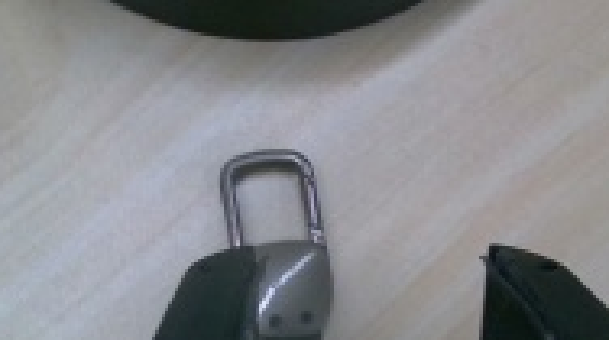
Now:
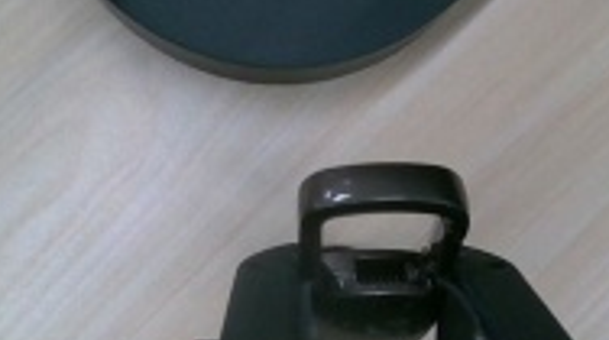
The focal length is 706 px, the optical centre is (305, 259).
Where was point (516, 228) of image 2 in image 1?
[572, 259]
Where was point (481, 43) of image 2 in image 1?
[516, 11]
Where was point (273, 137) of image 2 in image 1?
[227, 107]
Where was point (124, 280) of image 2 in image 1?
out of view
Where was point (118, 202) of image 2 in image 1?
out of view
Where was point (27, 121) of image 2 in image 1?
out of view
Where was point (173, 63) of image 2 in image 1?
out of view
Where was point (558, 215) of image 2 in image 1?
out of view
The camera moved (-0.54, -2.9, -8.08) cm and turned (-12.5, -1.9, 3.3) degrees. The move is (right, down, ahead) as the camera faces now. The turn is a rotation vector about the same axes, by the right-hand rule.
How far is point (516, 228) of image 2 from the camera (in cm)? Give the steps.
Match in image 1: (572, 259)
Lens distortion: small
Without the rotation = (572, 259) rotated by (12.5, 1.9, -3.3) degrees = (602, 85)
Disparity in y = 85 - 228 = -143 px
Pixels from centre = 85 - 259 = -174 px
Depth = (focal length * move down - pixels from centre * move ahead) / disparity = (706 * (-2.9) - (-174) * (-8.08)) / (-143) = (-2047.4 - 1405.92) / (-143) = -3453.32 / (-143) = 24.1 cm
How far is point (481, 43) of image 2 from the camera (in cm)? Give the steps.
Match in image 1: (516, 11)
Lens distortion: small
Without the rotation = (516, 11) rotated by (12.5, 1.9, -3.3) degrees = (546, -198)
Disparity in y = -198 - 43 = -241 px
Pixels from centre = -198 - 259 = -457 px
Depth = (focal length * move down - pixels from centre * move ahead) / disparity = (706 * (-2.9) - (-457) * (-8.08)) / (-241) = (-2047.4 - 3692.56) / (-241) = -5739.96 / (-241) = 23.8 cm
